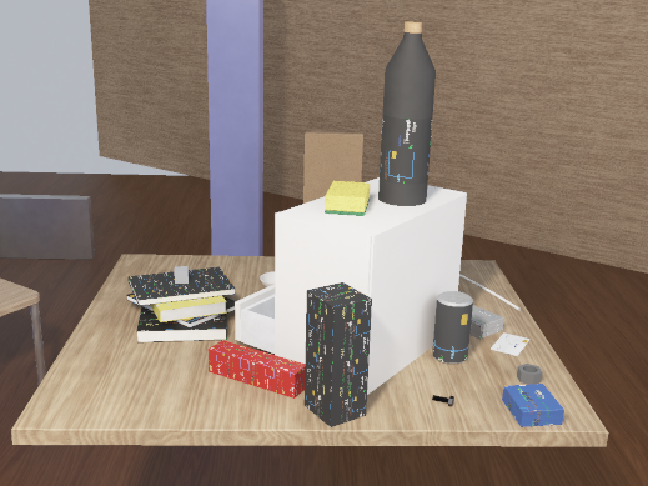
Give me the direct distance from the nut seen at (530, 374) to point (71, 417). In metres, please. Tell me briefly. 0.77m or so.
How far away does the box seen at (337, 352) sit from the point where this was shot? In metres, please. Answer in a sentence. It's roughly 1.20m from the lens.
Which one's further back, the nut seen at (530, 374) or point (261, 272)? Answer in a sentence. Point (261, 272) sits farther back.
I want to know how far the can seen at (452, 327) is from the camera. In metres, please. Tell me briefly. Around 1.43m.
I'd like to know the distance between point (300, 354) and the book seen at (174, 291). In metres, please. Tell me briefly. approx 0.32m
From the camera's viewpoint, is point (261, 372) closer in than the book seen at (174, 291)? Yes
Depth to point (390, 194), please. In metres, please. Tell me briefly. 1.41m from the camera.
